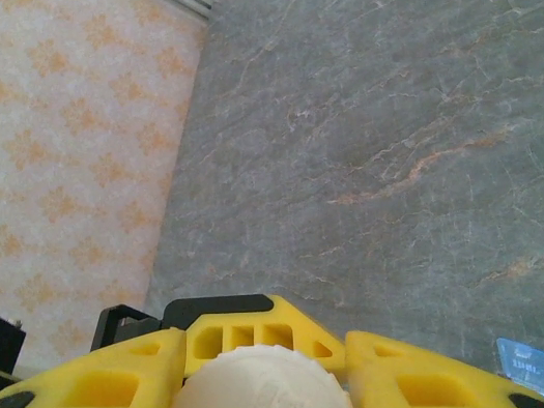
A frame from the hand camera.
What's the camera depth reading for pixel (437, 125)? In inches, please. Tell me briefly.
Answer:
13.6 inches from the camera.
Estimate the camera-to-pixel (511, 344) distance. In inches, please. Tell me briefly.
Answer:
9.2 inches.
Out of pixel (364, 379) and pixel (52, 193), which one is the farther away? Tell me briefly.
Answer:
Looks like pixel (52, 193).
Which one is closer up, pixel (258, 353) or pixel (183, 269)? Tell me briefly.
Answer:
Pixel (258, 353) is in front.
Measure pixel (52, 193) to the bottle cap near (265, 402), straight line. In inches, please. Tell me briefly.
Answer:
It comes to 25.7 inches.
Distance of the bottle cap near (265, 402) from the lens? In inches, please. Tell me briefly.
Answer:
The bottle cap near (265, 402) sits about 2.9 inches away.
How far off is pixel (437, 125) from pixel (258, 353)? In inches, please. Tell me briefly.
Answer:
My estimate is 12.5 inches.
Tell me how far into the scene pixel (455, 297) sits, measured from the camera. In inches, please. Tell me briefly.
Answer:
Around 12.2 inches.
